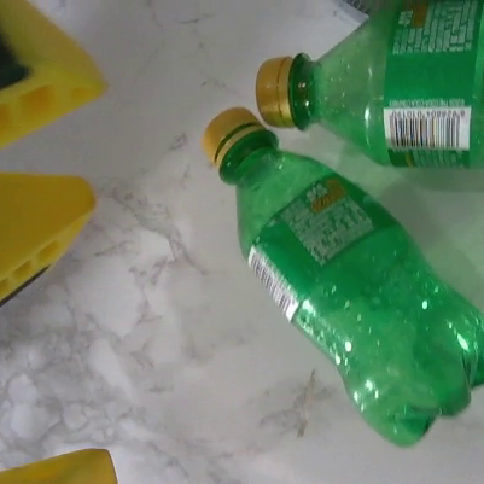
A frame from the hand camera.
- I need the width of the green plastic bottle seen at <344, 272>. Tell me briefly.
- The physical width of the green plastic bottle seen at <344, 272> comes out to 56 mm.
